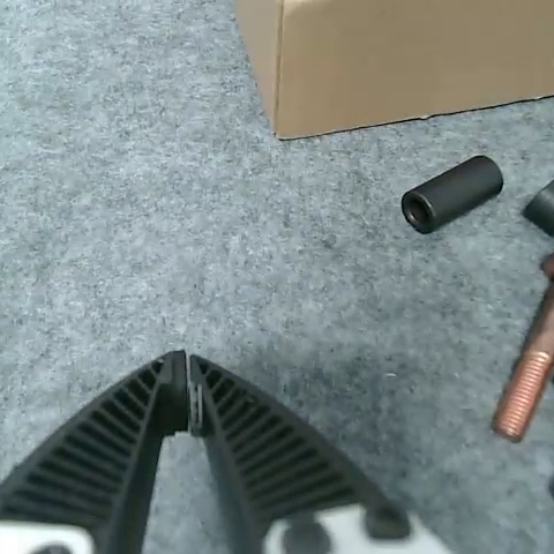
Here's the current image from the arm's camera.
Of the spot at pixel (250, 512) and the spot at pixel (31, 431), the spot at pixel (31, 431) is lower.
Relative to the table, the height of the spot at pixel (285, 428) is 3.0 inches.
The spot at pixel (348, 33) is 2.3 inches above the table.
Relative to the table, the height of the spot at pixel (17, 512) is 3.6 inches.
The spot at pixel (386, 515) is 3.6 inches above the table.
